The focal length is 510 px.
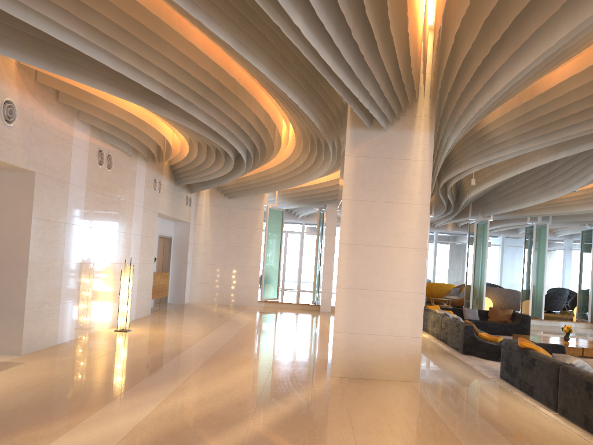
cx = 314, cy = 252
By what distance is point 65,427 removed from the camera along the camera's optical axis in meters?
4.49

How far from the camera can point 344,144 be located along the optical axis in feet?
24.6

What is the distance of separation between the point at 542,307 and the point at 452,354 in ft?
28.8

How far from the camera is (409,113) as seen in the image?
23.9 ft

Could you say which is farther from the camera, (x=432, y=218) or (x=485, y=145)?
(x=432, y=218)

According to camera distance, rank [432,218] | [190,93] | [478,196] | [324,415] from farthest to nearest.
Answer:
[432,218] > [478,196] > [190,93] > [324,415]

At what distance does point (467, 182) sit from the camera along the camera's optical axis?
1273 centimetres

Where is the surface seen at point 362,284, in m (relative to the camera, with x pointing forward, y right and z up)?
(7.24, 0.68, -0.46)

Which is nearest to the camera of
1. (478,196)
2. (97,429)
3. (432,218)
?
(97,429)

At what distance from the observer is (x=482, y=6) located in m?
4.54

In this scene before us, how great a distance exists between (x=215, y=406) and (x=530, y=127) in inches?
224

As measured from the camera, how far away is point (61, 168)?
801 cm

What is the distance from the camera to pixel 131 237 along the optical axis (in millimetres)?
11295

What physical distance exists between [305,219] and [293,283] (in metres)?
3.10

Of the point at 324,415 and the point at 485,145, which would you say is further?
the point at 485,145

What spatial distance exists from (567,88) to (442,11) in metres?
2.42

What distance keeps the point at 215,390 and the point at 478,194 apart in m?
10.8

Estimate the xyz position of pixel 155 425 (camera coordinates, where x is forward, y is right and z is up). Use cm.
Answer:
(469, -145, -158)

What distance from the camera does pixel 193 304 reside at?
1642 centimetres

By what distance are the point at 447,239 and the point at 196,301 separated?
12.9m

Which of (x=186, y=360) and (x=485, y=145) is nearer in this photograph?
(x=186, y=360)

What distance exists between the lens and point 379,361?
722 centimetres

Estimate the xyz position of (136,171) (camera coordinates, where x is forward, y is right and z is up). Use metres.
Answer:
(11.35, -3.92, 1.78)
